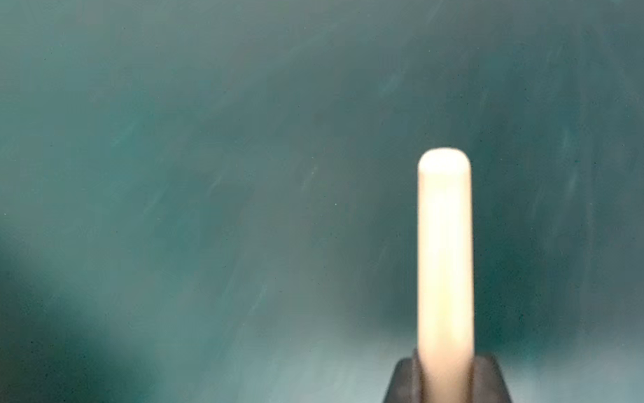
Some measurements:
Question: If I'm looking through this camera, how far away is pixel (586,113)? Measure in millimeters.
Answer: 101 mm

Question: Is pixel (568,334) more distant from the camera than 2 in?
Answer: yes

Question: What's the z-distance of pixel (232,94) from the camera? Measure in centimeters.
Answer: 12.9 cm

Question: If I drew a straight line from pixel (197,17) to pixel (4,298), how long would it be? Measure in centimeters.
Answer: 8.4 cm

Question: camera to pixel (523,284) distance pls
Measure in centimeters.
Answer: 11.1 cm

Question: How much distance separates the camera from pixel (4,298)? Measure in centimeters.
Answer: 15.3 cm

